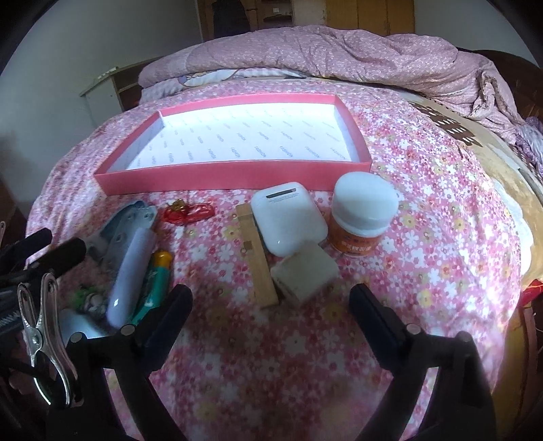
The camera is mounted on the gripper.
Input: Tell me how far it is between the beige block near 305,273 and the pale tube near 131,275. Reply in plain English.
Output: I'd say 10.9 cm.
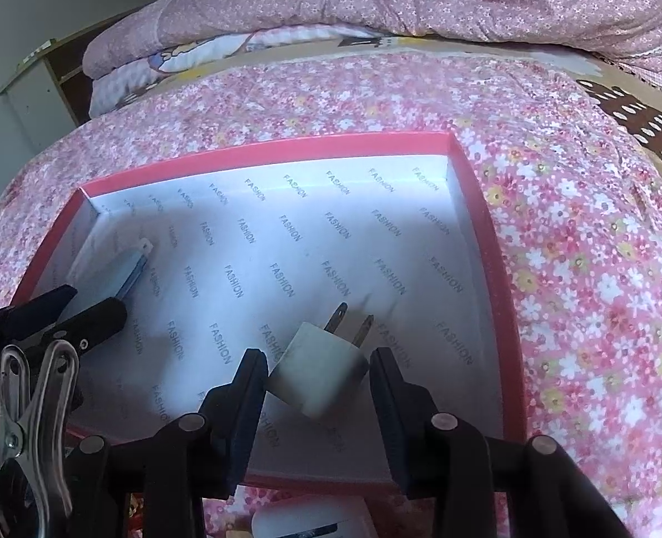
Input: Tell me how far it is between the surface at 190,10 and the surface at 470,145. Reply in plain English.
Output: I'd say 66.9 cm.
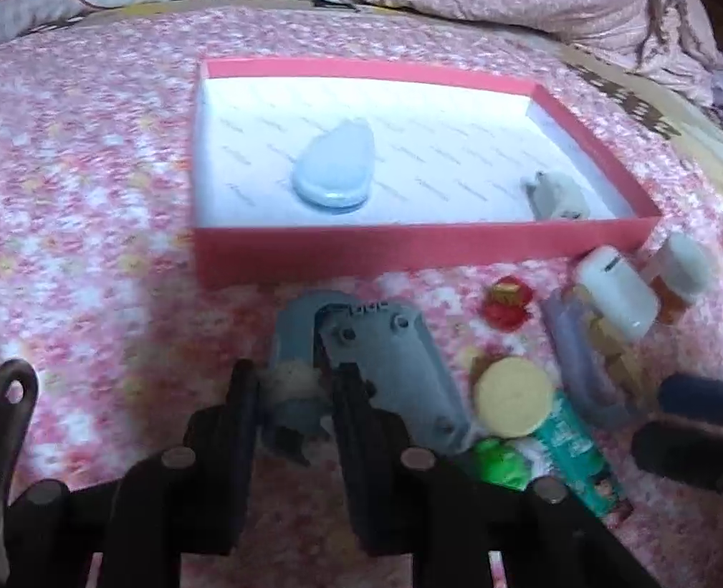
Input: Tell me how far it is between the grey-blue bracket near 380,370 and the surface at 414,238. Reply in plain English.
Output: I'd say 6.8 cm.
